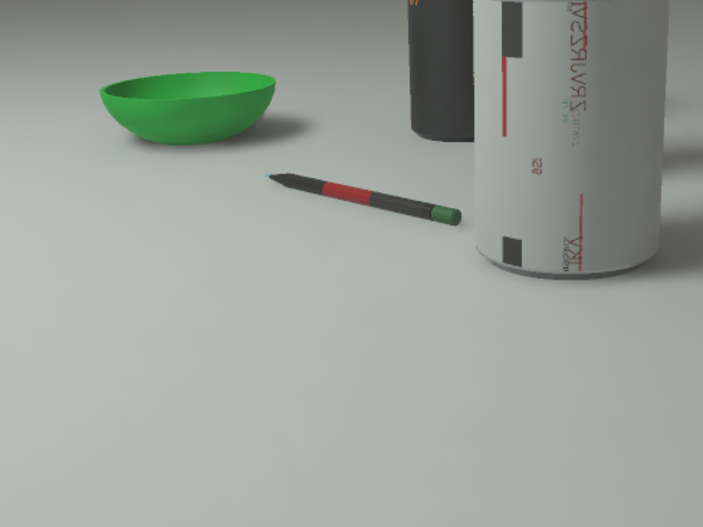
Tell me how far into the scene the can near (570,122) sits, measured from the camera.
Close to 40 cm.
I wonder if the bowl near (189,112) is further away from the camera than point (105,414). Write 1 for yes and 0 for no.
1
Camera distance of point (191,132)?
That's 67 cm.
